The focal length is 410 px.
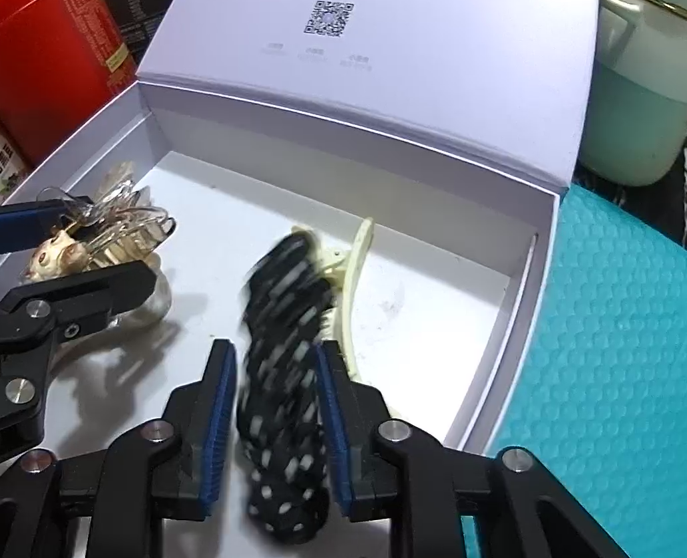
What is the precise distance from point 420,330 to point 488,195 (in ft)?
0.19

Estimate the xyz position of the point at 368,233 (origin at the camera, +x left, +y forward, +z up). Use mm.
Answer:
(-11, 176, 20)

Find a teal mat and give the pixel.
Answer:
(650,388)

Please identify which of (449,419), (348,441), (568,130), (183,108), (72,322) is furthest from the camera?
(183,108)

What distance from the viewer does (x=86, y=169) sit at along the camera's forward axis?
185 millimetres

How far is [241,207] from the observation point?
0.671ft

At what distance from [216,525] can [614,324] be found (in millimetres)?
182

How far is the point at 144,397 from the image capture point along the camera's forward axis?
154 millimetres

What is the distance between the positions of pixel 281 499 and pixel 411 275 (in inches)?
4.17

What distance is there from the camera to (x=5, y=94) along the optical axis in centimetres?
15.9

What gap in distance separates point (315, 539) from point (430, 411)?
2.47 inches

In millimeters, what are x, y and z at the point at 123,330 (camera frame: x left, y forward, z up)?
(101, 171, -26)

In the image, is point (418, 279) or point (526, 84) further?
point (418, 279)

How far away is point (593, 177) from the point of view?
21.4 centimetres

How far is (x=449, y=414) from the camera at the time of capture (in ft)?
0.48

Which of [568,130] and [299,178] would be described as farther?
[299,178]

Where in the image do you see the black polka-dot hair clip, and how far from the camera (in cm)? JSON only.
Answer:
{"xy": [284, 388], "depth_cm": 12.3}

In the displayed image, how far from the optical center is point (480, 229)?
0.16 metres

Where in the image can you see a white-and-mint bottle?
(644, 69)

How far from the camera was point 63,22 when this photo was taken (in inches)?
5.95
